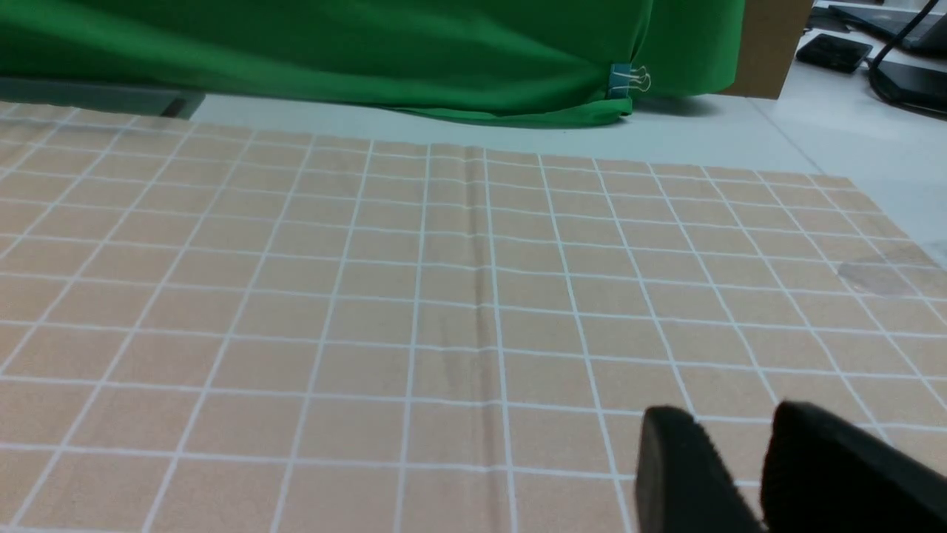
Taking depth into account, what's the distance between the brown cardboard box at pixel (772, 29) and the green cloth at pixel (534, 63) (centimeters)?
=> 25.0
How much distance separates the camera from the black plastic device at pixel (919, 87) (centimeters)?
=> 71.2
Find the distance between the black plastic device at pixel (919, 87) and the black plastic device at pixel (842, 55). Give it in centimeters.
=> 10.6
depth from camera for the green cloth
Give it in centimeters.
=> 58.1
